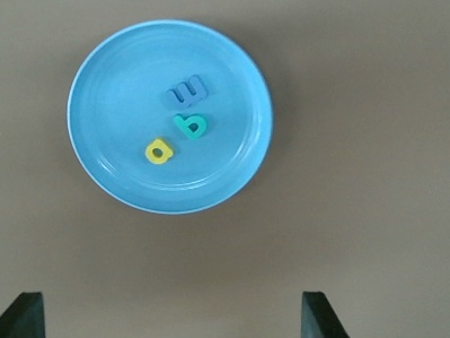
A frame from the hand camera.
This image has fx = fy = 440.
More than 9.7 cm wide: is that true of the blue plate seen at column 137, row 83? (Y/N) Y
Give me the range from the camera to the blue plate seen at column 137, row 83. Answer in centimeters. 43
